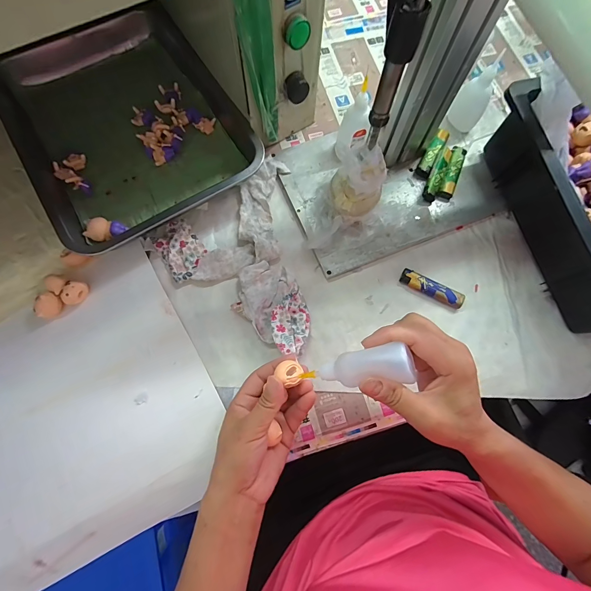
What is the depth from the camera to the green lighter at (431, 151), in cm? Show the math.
Opposite edges: (445, 129), (418, 178)
True size across the view ≈ 7.9 cm
Size in pixels = √((445 − 418)² + (178 − 129)²) = 56 px
Focal length ≈ 310 px
Distance from the camera = focal length × true size ÷ size in pixels = 310 × 7.9 ÷ 56 = 43.7 cm
